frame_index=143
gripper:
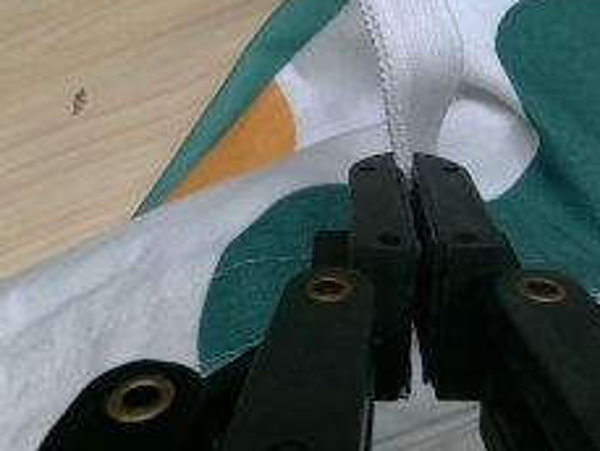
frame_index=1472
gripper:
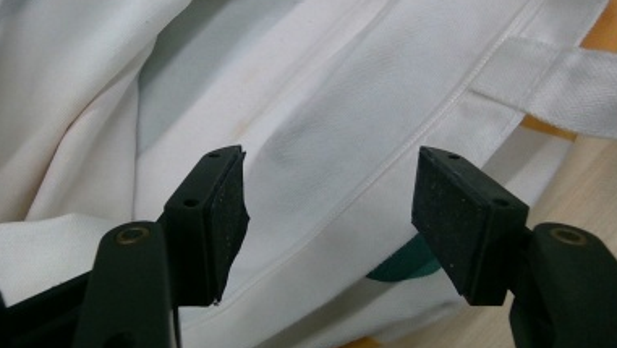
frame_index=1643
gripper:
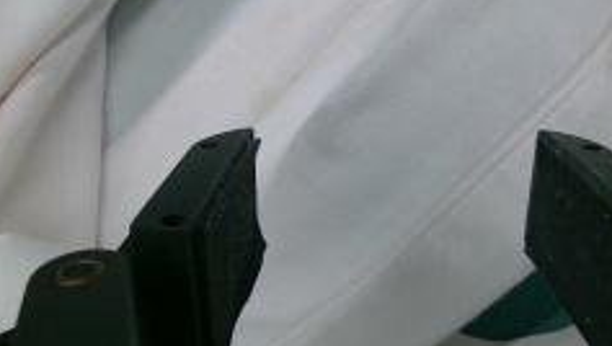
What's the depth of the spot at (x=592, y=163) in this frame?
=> Its depth is about 0.084 m.
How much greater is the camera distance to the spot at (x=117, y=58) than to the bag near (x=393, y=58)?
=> Roughly 0.060 m.
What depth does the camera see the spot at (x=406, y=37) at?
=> About 0.151 m from the camera.
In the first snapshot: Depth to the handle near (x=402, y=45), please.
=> About 0.116 m.
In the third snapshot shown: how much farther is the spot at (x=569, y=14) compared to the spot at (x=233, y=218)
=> Roughly 0.046 m farther from the camera.
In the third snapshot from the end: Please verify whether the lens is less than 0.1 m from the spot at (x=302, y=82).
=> No
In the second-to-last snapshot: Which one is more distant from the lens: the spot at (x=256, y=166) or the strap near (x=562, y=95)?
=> The spot at (x=256, y=166), it's more distant.
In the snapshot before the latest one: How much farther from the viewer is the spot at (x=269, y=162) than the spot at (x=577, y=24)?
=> The gap is 0.041 m.
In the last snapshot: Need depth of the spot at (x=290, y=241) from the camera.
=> 0.157 m.
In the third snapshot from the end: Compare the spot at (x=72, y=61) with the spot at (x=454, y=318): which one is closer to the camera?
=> The spot at (x=454, y=318) is closer to the camera.
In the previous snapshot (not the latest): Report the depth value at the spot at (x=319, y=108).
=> 0.150 m or so.
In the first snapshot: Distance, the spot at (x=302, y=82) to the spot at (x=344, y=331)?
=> I'd say 0.188 m.
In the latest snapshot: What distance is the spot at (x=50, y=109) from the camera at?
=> About 0.186 m from the camera.
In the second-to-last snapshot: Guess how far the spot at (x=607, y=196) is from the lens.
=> Roughly 0.150 m.
